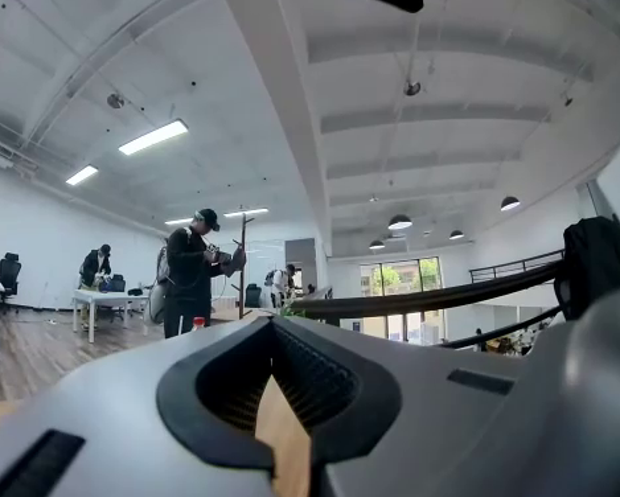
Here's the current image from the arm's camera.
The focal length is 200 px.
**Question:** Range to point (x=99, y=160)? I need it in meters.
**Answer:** 2.42 m

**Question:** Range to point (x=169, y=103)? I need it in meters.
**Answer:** 1.85 m

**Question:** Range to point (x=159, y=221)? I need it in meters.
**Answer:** 4.85 m

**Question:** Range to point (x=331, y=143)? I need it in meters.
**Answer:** 3.37 m

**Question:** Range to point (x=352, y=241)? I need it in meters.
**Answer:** 6.55 m

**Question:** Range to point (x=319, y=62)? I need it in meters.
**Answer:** 1.65 m

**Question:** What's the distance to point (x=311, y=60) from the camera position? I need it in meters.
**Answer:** 1.63 m

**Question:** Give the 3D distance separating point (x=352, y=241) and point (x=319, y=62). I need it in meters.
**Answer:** 5.34 m

